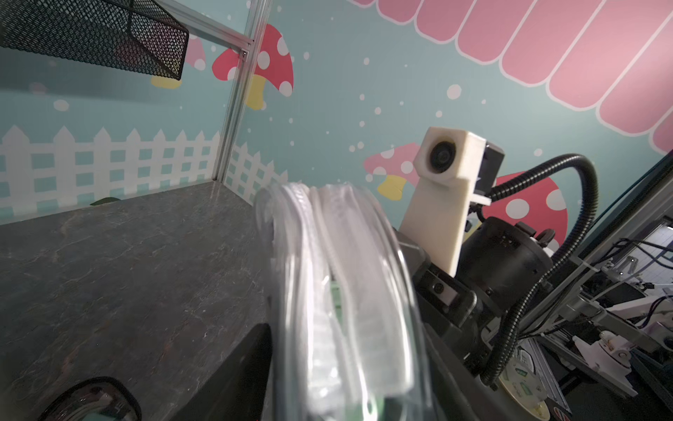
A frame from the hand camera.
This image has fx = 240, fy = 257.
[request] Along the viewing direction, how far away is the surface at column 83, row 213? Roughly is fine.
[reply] I'd estimate 20 inches.
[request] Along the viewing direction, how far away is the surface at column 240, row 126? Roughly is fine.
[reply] I'd estimate 32 inches.
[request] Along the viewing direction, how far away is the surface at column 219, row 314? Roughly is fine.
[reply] I'd estimate 18 inches.
